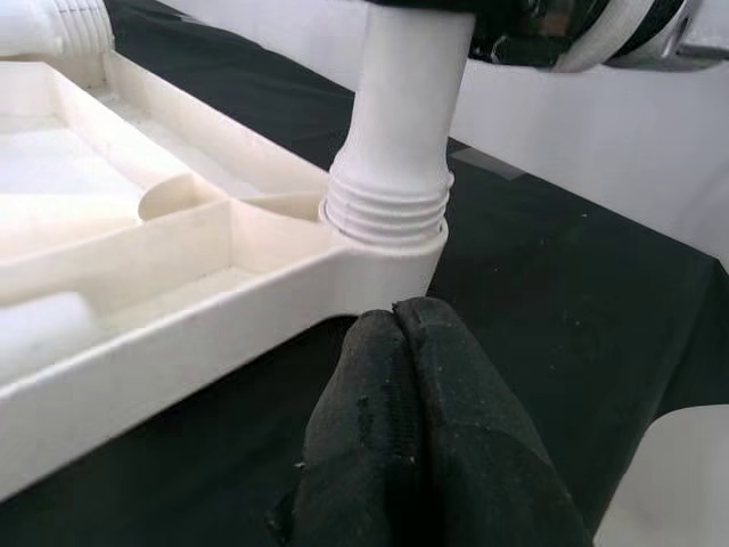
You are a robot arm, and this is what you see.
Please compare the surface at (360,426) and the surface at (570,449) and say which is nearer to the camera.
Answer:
The surface at (360,426), I think.
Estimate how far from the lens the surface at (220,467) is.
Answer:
Looks like 158 millimetres.
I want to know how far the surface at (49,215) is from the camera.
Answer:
Roughly 177 millimetres.
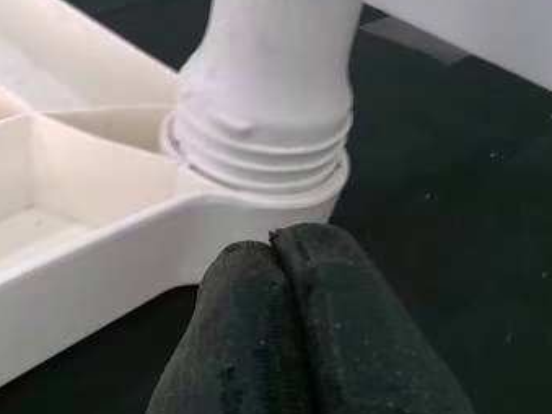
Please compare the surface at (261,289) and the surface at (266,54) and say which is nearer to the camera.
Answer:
The surface at (261,289), I think.
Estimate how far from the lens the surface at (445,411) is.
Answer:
Looks like 63 millimetres.
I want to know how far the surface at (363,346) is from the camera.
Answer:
Roughly 68 millimetres.
